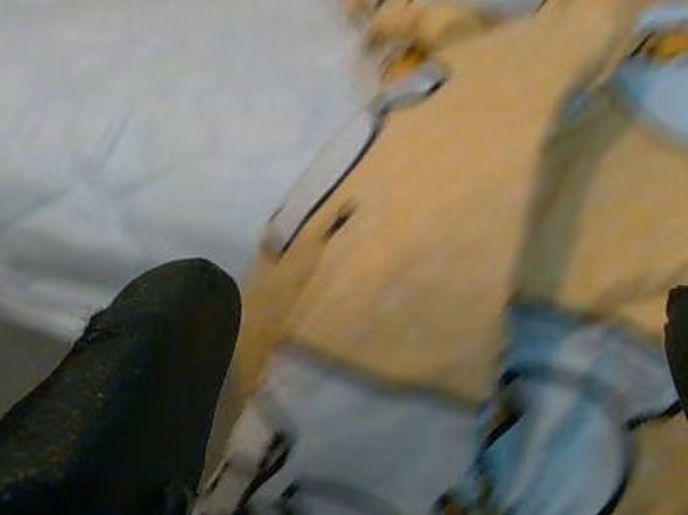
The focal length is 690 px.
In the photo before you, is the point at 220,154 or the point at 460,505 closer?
the point at 460,505

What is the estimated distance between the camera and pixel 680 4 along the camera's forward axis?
595mm

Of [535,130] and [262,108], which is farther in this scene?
[262,108]

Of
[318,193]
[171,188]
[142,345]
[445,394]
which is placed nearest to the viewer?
[142,345]

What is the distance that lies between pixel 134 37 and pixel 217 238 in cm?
31.9

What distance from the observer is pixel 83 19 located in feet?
2.39

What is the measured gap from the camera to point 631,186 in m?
0.41

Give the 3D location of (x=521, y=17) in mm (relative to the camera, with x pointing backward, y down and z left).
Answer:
(-489, -174, -129)

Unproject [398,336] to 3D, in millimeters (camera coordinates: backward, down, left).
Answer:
(-337, 39, -27)

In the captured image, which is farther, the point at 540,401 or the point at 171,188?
the point at 171,188

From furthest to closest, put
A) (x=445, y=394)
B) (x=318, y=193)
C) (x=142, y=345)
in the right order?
(x=318, y=193) > (x=445, y=394) > (x=142, y=345)

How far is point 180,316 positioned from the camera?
8.3 centimetres

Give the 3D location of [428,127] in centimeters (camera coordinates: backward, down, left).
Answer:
(-38.6, -7.3, -4.8)

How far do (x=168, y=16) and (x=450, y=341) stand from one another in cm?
53.4

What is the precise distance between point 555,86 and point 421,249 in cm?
13.0

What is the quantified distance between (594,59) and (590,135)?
0.164 ft

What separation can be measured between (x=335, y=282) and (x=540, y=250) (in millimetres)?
118

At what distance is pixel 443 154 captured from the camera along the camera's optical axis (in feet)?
1.21

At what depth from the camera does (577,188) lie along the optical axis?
40.6 cm

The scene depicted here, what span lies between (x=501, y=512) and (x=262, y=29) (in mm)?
497

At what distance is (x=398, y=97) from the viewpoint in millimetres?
416

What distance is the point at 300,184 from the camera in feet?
1.38

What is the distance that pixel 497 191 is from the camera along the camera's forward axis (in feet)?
1.13
